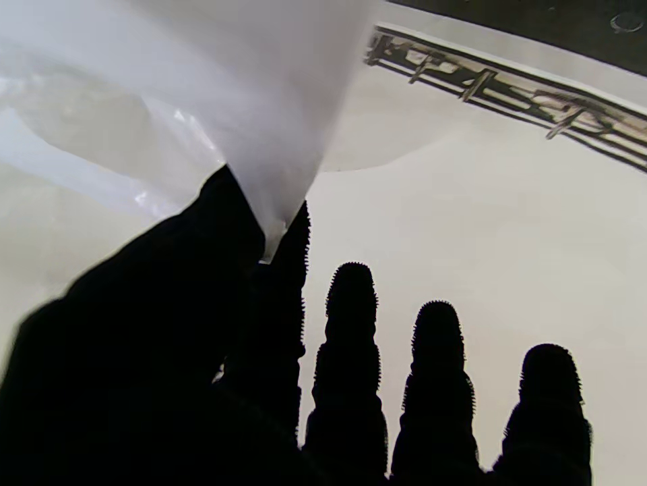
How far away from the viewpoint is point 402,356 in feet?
0.957

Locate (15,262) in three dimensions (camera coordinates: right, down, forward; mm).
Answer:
(-347, 22, 398)

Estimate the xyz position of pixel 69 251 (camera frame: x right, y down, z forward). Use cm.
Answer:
(-26.9, 0.9, 37.6)

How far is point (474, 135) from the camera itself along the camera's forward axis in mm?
348

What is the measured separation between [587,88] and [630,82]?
0.107 feet

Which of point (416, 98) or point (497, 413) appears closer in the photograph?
point (497, 413)

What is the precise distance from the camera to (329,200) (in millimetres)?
355

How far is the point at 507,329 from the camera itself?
11.16 inches

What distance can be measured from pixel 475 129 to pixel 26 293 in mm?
484

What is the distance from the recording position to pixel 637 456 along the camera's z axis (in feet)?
0.791

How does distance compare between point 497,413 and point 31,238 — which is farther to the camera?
point 31,238

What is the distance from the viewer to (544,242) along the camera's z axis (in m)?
0.300

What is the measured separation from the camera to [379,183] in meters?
0.351

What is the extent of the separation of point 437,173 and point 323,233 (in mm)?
118

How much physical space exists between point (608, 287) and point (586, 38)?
0.236m

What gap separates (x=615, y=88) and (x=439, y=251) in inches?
8.26

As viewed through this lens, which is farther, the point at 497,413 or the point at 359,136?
the point at 359,136

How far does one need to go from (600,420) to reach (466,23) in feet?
1.252

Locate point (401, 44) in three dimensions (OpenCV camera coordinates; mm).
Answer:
(84, -216, 405)

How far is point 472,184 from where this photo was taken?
33.1 cm

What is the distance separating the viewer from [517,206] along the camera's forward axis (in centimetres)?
31.4
